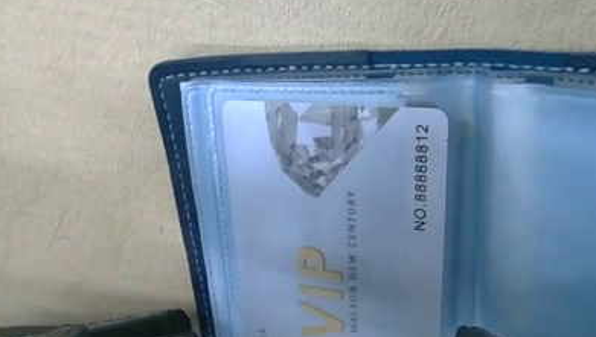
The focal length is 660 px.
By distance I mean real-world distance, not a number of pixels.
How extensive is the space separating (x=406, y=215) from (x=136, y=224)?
9.1 centimetres

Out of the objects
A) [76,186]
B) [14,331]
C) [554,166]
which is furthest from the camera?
[76,186]

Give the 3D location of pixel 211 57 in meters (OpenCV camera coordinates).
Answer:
(-0.022, -0.028, 0.171)

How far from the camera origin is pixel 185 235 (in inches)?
7.37

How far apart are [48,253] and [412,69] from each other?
141mm

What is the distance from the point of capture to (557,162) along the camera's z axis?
0.14 metres

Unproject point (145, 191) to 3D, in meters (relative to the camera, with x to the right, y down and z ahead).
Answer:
(-0.046, 0.007, 0.197)

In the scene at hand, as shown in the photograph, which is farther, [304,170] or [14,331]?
[14,331]

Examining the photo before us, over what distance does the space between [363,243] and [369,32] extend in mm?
49

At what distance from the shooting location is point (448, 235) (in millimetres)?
150

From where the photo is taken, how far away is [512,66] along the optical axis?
145mm

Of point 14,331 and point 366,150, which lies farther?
point 14,331

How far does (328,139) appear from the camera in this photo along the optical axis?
15.2 centimetres

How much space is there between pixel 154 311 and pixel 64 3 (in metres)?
0.09

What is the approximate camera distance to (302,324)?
172 mm

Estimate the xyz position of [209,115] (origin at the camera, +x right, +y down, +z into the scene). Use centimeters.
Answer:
(-2.2, -1.3, 16.6)

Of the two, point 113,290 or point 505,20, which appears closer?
point 505,20

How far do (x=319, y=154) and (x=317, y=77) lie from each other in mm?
18

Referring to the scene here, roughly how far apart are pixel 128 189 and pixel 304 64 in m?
0.07

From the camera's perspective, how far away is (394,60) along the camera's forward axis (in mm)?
156

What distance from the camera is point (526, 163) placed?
5.55 inches

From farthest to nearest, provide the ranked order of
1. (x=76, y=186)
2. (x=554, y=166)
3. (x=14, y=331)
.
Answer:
(x=76, y=186), (x=14, y=331), (x=554, y=166)

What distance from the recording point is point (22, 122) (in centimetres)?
20.8
